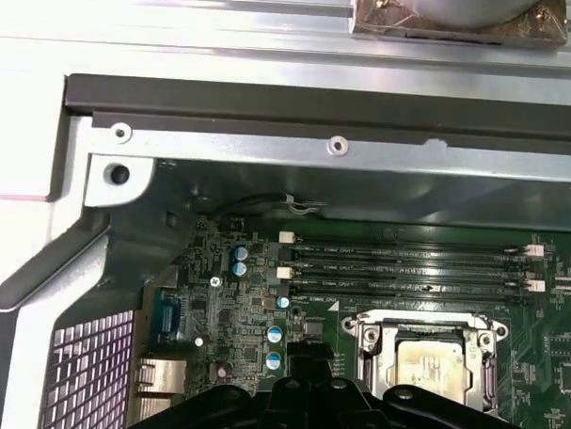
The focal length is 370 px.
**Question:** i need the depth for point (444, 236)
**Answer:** 0.236 m

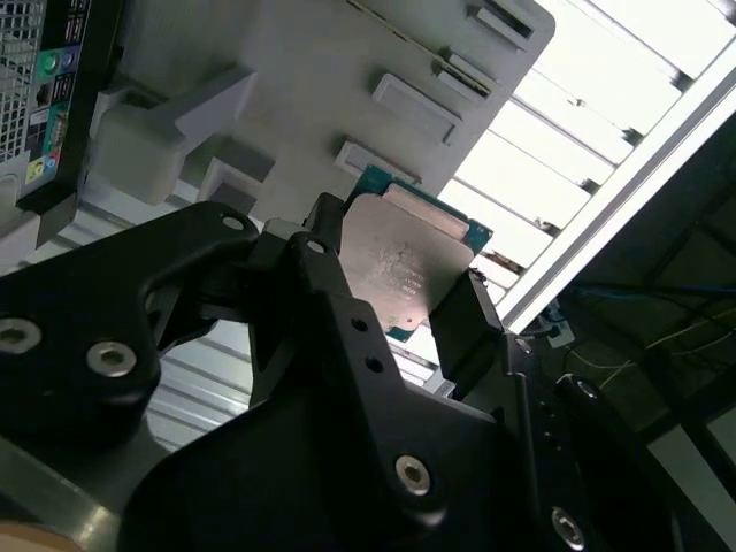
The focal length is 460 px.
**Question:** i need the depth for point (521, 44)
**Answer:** 0.244 m

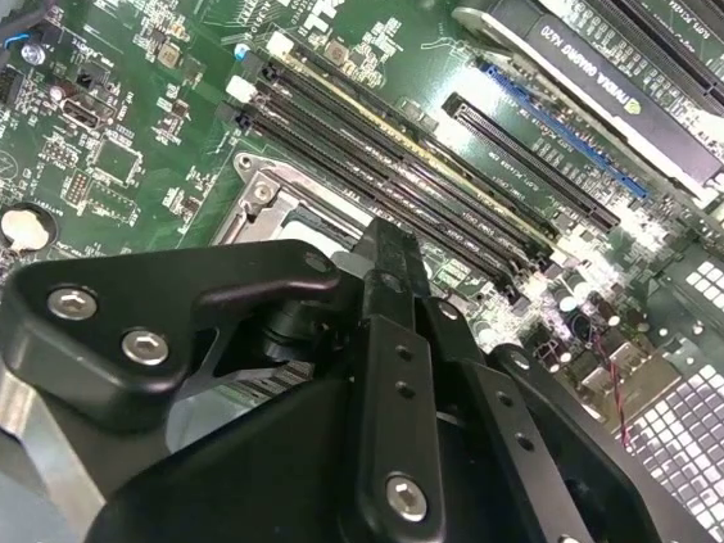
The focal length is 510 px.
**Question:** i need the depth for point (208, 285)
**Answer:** 0.088 m

